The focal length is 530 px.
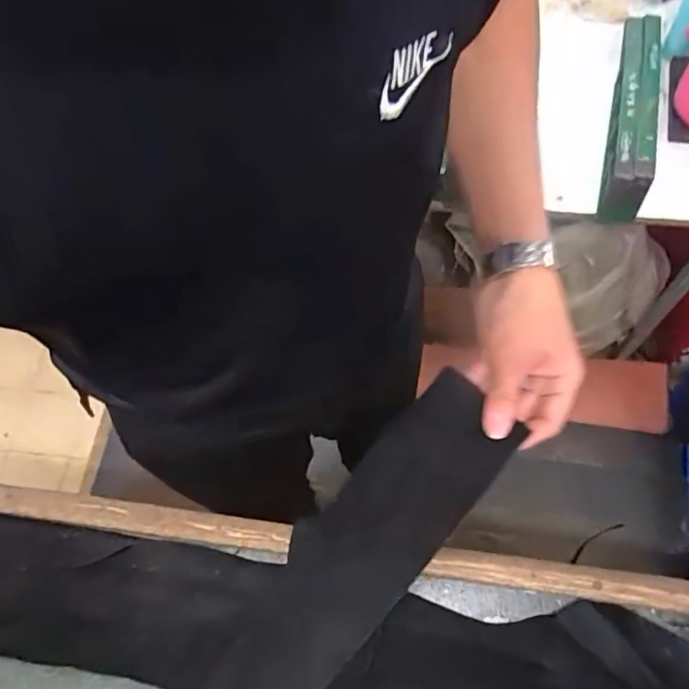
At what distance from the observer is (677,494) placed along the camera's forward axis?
126.9cm

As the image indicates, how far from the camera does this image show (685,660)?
0.398 meters

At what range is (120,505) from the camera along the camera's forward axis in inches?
20.34

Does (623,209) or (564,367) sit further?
(623,209)

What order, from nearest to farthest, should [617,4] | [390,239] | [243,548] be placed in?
[390,239] → [243,548] → [617,4]

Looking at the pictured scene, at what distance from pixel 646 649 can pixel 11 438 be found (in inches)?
74.10

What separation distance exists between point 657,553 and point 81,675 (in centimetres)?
130.2

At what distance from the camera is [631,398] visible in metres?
1.477

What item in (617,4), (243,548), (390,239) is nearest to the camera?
(390,239)

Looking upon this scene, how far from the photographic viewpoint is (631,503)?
1.325 metres

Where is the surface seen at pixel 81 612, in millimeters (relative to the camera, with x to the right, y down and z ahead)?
(-251, 262, 506)

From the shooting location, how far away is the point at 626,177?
878 millimetres

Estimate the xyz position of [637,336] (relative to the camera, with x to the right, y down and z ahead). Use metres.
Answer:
(0.829, -0.019, 1.420)

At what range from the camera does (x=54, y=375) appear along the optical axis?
71.04 inches

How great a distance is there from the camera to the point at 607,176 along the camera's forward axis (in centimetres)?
94.8

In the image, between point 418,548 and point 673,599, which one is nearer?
point 418,548

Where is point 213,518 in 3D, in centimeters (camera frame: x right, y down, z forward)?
(-12.3, 17.0, 50.1)

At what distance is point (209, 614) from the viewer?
0.478 metres

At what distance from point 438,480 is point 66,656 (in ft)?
1.314

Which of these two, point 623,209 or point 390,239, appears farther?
point 623,209

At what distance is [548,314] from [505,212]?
8.2 centimetres

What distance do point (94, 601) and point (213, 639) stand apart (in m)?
0.131

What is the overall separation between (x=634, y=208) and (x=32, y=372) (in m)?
1.803
